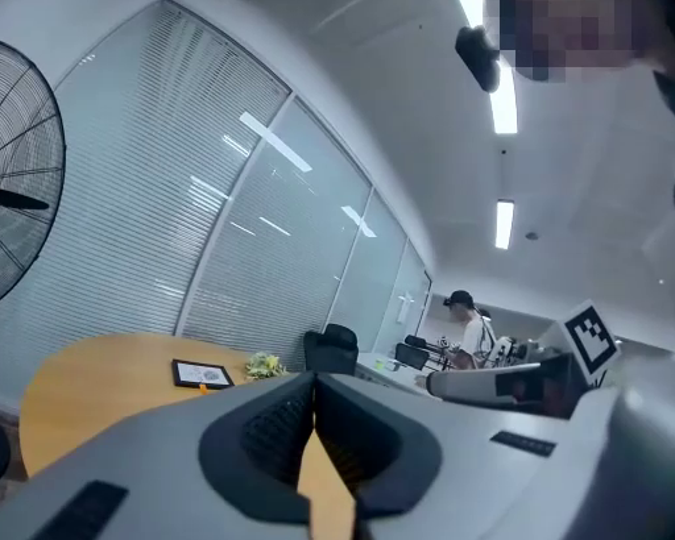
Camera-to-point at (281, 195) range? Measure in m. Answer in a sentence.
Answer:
The camera depth at the point at (281, 195) is 1.16 m.
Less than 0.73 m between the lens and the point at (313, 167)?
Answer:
nope
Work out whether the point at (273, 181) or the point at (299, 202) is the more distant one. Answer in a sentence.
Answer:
Of the point at (273, 181) and the point at (299, 202), the one with the larger depth is the point at (299, 202).
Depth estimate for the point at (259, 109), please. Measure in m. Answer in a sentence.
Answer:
In this image, the depth of the point at (259, 109) is roughly 0.94 m.
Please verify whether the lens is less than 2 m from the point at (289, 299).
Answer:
yep
